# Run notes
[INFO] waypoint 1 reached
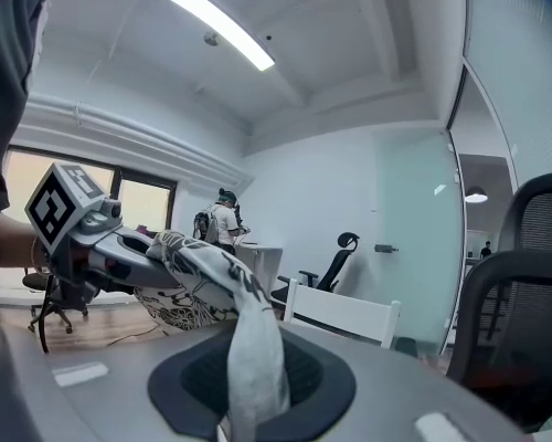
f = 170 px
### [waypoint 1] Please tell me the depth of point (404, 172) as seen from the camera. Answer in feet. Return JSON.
{"estimate_ft": 5}

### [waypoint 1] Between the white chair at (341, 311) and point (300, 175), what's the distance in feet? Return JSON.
{"estimate_ft": 7}

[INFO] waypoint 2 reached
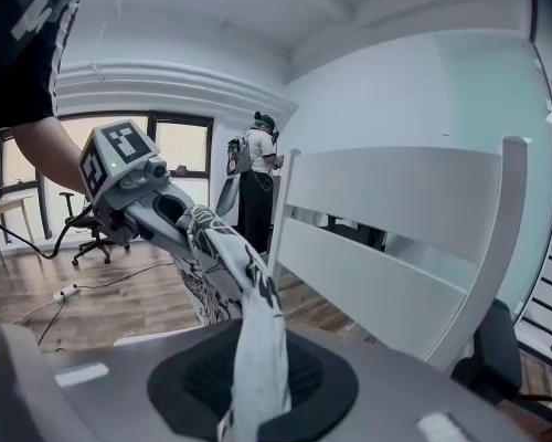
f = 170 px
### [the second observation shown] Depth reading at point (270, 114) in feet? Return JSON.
{"estimate_ft": 8}

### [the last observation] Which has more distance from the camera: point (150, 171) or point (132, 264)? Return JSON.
{"estimate": "point (132, 264)"}

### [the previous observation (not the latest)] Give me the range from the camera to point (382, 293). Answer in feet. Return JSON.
{"estimate_ft": 5}

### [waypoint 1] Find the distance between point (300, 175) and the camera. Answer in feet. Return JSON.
{"estimate_ft": 7}

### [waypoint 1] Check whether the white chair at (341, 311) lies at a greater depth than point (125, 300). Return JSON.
{"estimate": false}

